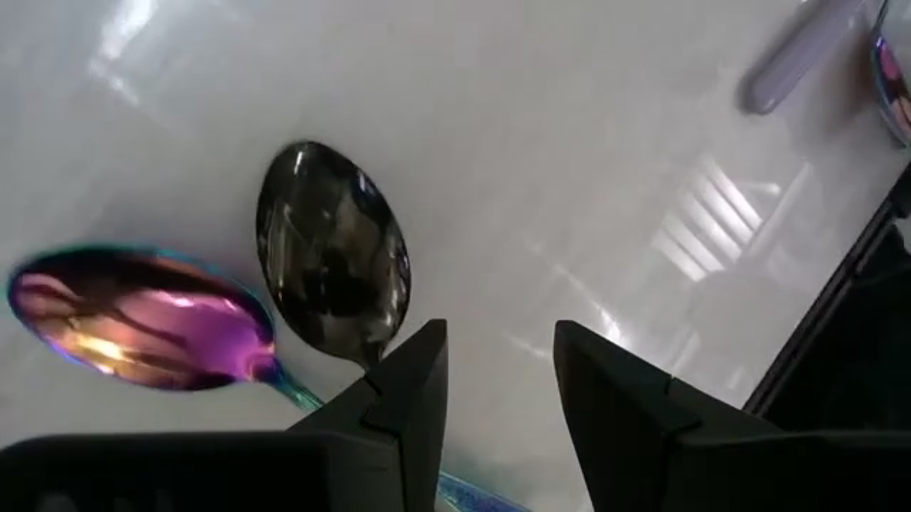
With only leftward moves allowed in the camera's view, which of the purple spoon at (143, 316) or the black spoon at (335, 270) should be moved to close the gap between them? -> the black spoon
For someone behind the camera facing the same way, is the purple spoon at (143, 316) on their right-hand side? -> no
